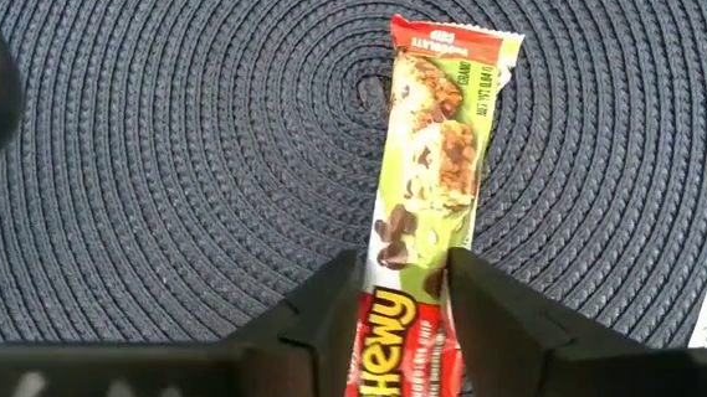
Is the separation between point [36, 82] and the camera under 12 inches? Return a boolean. True
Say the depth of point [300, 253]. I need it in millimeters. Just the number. 127
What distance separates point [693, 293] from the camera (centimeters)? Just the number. 11.9
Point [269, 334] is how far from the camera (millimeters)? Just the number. 62
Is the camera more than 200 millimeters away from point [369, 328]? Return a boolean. False
